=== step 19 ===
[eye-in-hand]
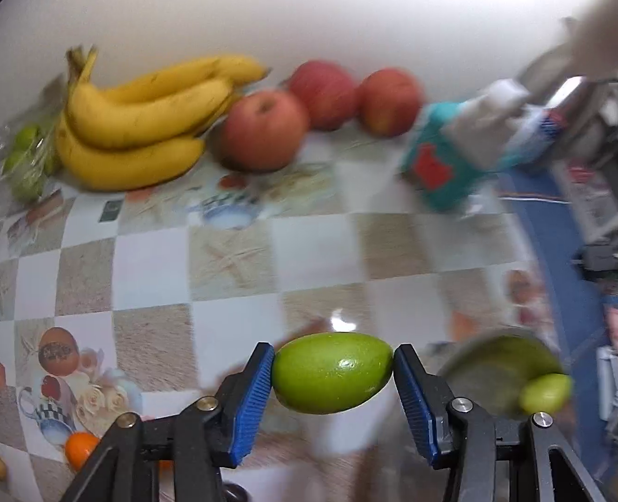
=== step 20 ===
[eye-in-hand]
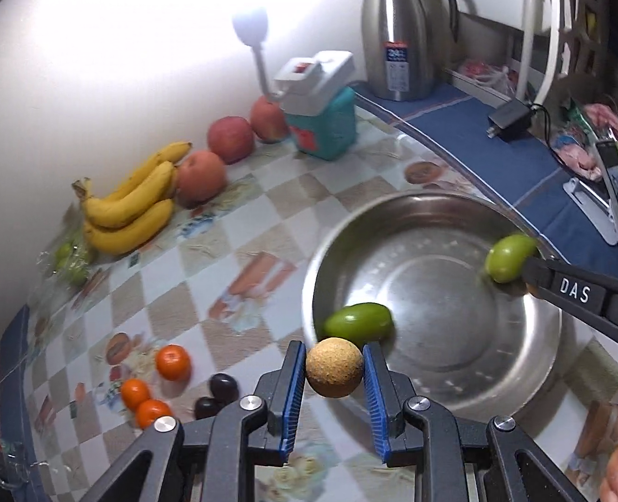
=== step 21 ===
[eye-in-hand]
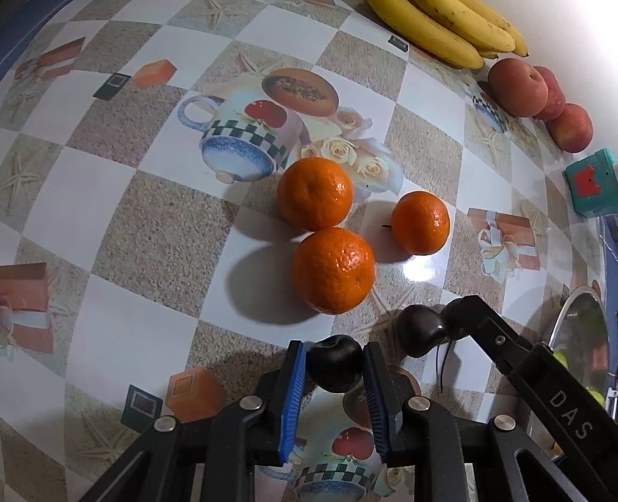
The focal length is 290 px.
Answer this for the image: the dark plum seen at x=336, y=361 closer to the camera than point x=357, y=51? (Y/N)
Y
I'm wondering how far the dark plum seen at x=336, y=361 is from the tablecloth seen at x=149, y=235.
11.0 cm
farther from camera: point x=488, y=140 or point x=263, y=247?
Point x=488, y=140
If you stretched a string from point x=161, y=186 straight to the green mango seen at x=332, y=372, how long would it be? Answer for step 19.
21.7 cm
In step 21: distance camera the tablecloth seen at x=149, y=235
13.1 cm
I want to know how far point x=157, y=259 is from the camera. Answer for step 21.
13.0 cm
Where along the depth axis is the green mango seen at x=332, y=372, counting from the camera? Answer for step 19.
10.5 cm
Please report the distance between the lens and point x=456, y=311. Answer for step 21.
14.2 cm
